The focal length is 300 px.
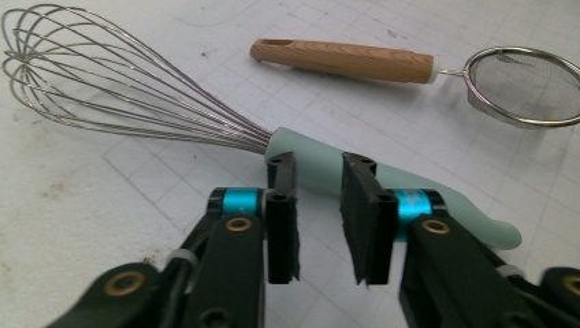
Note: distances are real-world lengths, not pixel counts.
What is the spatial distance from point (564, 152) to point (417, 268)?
0.595 ft

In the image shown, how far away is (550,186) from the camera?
6.60 inches

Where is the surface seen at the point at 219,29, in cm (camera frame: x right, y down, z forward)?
(-5.6, -10.6, 23.3)

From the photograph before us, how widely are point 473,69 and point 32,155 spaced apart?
275 millimetres

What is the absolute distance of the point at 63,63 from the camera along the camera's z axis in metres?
0.212

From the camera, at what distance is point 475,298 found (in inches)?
1.95

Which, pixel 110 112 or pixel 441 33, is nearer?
pixel 110 112

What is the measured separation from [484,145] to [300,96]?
0.390ft

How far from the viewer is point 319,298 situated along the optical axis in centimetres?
13.6

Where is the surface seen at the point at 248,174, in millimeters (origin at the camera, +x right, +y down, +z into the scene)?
(-24, 6, 168)

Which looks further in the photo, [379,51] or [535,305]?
[379,51]

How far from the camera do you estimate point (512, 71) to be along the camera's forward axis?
0.203 metres

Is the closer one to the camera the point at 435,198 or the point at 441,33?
the point at 435,198

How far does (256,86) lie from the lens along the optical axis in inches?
7.96

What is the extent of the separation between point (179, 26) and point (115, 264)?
18.2 centimetres

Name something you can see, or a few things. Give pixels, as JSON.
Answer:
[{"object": "whisk", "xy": [301, 160]}]

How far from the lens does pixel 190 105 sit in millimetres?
193

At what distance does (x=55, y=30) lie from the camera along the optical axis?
22.8 cm
